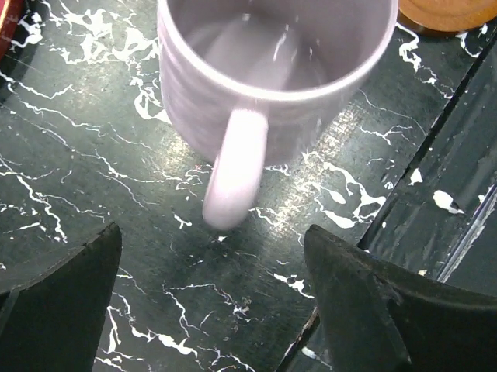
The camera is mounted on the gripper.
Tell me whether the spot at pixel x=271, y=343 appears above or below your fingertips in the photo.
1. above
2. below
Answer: 2
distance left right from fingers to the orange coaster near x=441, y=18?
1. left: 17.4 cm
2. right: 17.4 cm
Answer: 2
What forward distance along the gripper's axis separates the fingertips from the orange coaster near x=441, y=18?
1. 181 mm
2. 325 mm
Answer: 1
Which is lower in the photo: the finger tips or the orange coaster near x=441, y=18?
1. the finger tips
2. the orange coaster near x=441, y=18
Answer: 1
